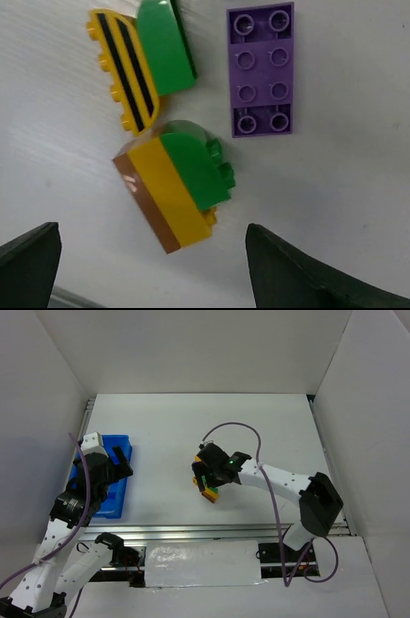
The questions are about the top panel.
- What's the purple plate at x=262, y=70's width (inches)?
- 1.2 inches
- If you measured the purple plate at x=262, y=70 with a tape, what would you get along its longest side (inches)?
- 2.5 inches
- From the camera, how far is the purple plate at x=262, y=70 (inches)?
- 7.2 inches
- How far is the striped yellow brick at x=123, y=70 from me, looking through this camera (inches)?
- 7.1 inches
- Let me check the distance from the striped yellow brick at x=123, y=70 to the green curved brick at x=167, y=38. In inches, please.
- 1.0 inches
